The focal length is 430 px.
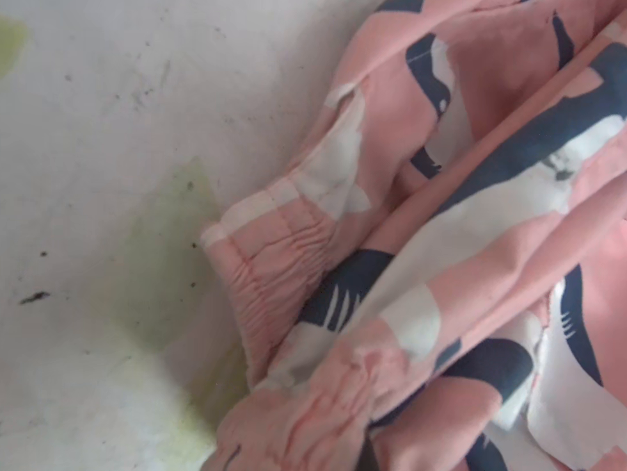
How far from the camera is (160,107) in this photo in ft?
0.331

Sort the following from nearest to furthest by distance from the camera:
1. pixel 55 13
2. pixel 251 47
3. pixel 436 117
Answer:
pixel 55 13, pixel 251 47, pixel 436 117

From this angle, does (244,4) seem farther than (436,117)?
No

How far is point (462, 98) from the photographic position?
5.40 inches

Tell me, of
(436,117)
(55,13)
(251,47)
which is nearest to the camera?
(55,13)

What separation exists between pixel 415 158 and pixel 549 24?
7.8 cm

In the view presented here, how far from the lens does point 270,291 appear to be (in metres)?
0.109

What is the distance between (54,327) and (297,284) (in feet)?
0.180

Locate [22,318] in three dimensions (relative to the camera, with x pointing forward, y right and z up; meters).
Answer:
(0.097, -0.061, -0.016)

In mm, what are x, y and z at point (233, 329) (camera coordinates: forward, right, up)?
(125, -22, -24)

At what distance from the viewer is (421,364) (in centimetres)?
9.4

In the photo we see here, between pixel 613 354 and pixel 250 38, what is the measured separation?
0.184m

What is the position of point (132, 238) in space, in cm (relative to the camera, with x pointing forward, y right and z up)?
(10.5, -4.2, 0.0)

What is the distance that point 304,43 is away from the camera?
116 mm

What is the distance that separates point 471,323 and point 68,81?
0.101 metres

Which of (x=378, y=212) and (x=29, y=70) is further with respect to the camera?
(x=378, y=212)

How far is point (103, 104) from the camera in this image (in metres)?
0.095

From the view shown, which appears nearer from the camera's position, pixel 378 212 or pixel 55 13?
pixel 55 13

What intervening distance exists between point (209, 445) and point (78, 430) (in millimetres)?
35

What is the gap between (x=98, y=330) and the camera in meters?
0.105

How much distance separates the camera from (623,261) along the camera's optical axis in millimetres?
190

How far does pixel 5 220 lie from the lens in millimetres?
91

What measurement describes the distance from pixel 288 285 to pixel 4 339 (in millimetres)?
61
